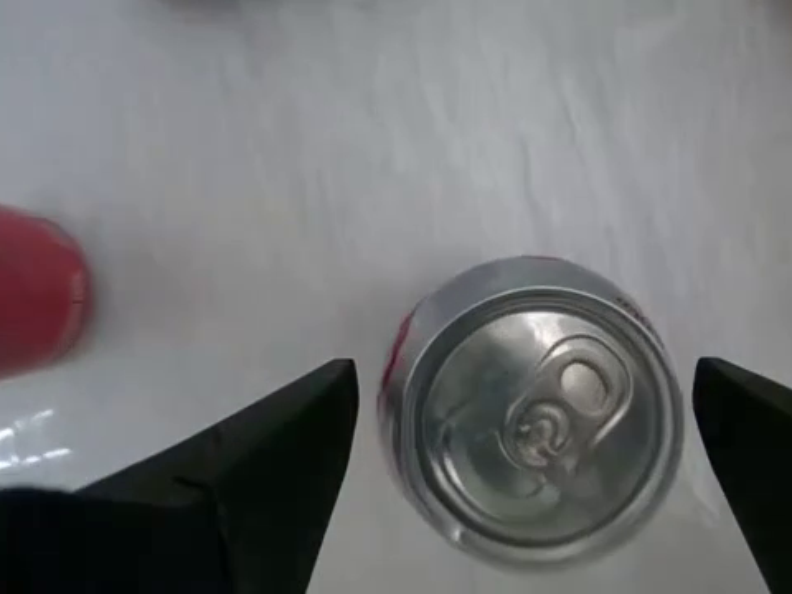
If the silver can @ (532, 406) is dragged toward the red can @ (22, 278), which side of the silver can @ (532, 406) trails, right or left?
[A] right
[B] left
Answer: [A] right
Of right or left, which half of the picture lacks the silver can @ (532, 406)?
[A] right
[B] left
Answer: [B] left
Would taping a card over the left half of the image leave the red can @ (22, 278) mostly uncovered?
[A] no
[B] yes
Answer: [A] no
